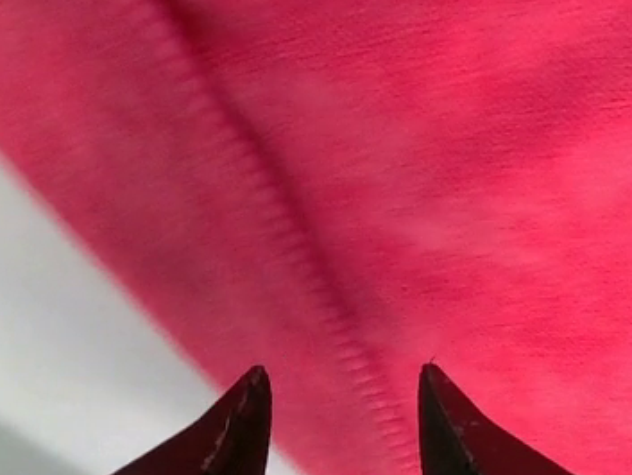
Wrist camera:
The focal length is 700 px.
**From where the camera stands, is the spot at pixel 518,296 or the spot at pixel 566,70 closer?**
the spot at pixel 566,70

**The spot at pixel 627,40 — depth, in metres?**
0.13 metres

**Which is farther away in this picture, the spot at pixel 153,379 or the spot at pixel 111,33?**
the spot at pixel 153,379

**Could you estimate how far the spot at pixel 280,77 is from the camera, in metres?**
0.13 metres

